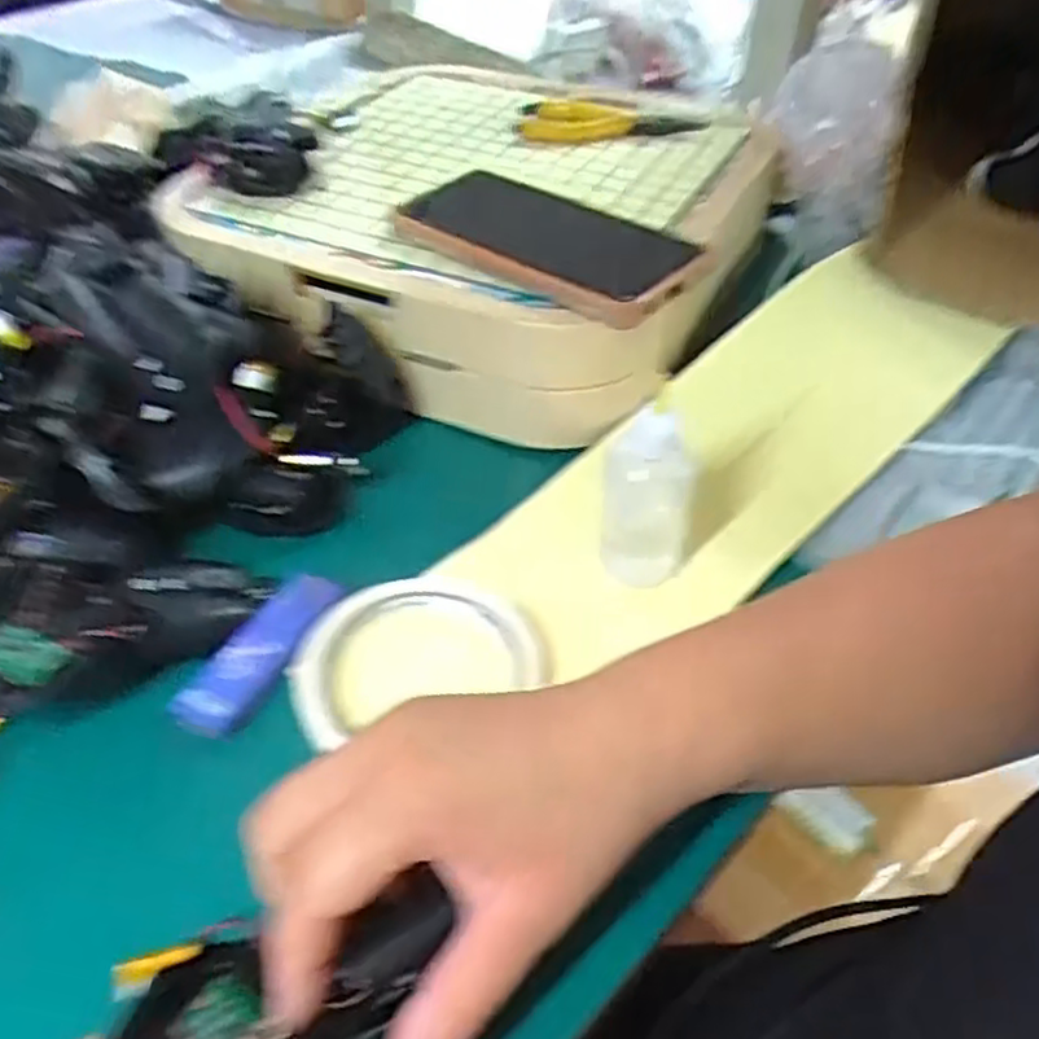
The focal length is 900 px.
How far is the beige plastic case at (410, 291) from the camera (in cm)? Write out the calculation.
Edges: (154, 197), (725, 284)
Physical size ≈ 37.0 cm
Size in the image = √((725 − 154)² + (284 − 197)²) = 578 px
Depth = focal length × physical size / size in the image = 900 × 37.0 / 578 = 57.6 cm
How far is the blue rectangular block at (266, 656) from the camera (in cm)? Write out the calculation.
Edges: (329, 580), (190, 729)
Physical size ≈ 8.3 cm
Size in the image = √((329 − 190)² + (729 − 580)²) = 204 px
Depth = focal length × physical size / size in the image = 900 × 8.3 / 204 = 36.6 cm
